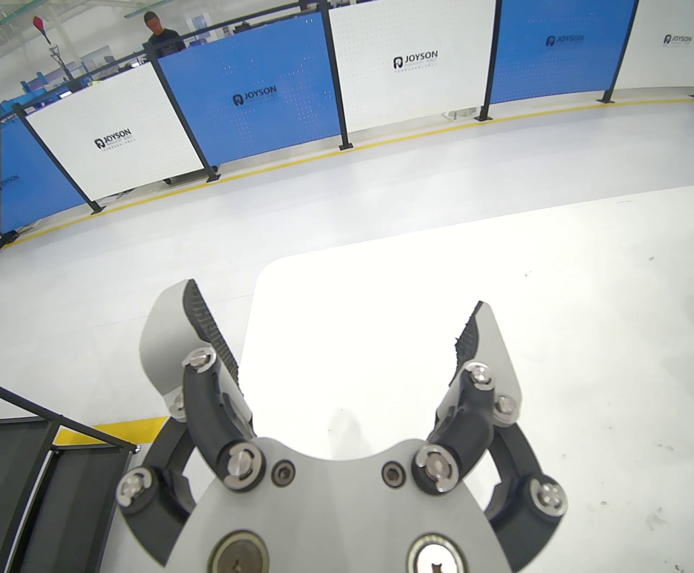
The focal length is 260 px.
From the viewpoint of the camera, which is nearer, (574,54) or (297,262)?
(297,262)

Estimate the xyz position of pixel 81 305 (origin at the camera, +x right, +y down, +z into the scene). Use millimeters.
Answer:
(-1684, 79, 1606)

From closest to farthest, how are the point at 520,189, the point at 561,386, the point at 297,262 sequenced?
1. the point at 561,386
2. the point at 297,262
3. the point at 520,189

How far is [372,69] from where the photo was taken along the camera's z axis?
2.165m

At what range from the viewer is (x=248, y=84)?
212.5 cm

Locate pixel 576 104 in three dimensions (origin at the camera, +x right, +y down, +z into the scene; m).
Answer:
(2.524, -2.004, 2.488)

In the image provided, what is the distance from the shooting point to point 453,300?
0.332m

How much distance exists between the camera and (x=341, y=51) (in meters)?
2.050

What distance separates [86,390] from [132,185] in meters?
2.259

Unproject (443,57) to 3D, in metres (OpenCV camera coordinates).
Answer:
(0.929, -2.081, 2.154)

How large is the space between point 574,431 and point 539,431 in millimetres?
31

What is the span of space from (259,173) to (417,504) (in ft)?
9.313

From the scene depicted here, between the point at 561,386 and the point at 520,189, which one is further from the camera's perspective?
the point at 520,189

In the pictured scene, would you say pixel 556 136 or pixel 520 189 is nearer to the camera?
pixel 520 189

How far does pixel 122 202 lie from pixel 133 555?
314.3 cm

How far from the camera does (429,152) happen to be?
7.198ft

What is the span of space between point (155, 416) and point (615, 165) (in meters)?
3.125

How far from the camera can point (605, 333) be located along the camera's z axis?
265 mm

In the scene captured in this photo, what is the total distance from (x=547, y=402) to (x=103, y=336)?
1.904m

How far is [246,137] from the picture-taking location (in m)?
2.419

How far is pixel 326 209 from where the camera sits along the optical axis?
1.839m

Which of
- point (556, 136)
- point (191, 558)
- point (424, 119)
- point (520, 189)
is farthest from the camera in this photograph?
point (424, 119)

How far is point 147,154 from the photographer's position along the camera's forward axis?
2363 mm
